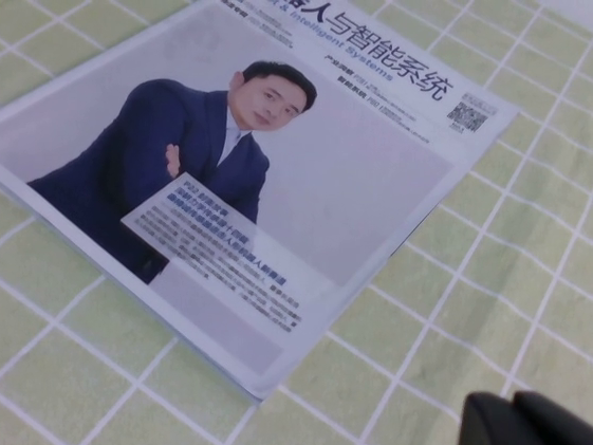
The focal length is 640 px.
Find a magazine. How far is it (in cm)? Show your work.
Pixel: (244, 158)
Opposite edges: (129, 39), (388, 257)
Size in the image = sqrt((388 - 129)^2 + (257 - 39)^2) = 339 px
Actual size: about 21.3 cm
Depth = focal length * actual size / size in the image = 640 * 21.3 / 339 = 40.2 cm
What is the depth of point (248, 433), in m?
0.287
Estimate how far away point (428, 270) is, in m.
0.358
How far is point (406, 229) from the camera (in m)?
0.370
